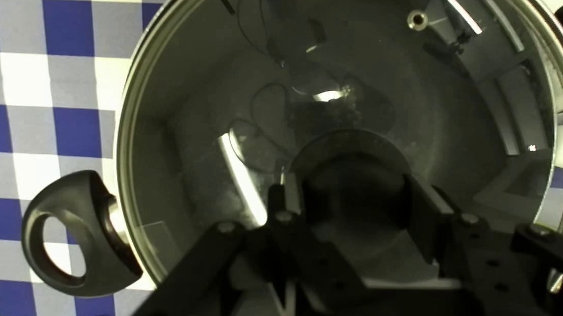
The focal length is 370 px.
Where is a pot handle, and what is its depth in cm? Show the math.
Pixel: (75, 199)
Endpoints: (53, 182), (95, 296)
Size in pixels = √((95 − 53)² + (296 − 182)²) = 121 px
Physical size ≈ 7.7 cm
Depth = focal length × physical size ÷ size in pixels = 370 × 7.7 ÷ 121 = 23.5 cm
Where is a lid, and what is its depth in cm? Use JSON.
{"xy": [407, 64], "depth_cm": 19.8}
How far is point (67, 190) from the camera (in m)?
0.227
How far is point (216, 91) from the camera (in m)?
0.206
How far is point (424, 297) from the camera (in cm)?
9.5
